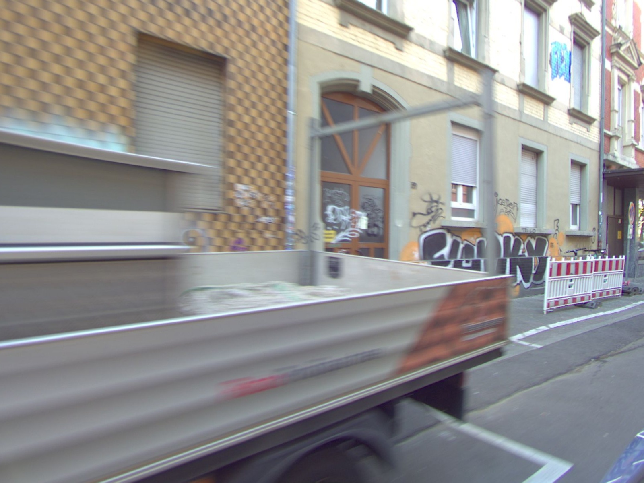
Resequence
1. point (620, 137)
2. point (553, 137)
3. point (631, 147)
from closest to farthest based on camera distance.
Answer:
point (553, 137), point (620, 137), point (631, 147)

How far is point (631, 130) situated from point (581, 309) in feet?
33.8

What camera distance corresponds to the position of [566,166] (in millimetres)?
11441

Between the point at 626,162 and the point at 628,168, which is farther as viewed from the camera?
the point at 626,162

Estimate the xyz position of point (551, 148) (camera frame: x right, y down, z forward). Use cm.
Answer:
(626, -246, 1083)

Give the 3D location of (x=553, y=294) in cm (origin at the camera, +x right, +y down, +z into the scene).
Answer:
(456, 101, 783)

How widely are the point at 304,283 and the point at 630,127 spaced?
1642 centimetres

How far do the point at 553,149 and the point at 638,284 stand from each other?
561 cm

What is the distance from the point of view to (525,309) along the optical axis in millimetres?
7991

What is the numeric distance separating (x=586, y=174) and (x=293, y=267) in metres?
12.5

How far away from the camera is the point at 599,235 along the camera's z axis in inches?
508

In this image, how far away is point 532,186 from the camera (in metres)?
10.7

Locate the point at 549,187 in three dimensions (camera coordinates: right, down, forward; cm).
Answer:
(623, -143, 1086)

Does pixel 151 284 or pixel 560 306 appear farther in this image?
pixel 560 306

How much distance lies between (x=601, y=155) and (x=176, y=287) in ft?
47.6

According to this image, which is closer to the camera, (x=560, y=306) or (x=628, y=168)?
(x=560, y=306)

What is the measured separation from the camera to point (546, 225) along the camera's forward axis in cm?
1076

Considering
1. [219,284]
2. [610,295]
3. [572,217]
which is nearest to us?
[219,284]

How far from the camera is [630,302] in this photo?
30.4 ft

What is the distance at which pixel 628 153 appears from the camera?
14.5 m

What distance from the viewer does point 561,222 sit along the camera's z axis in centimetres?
1132

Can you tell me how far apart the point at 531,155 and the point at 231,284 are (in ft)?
31.9

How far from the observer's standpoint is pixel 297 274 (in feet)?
12.9
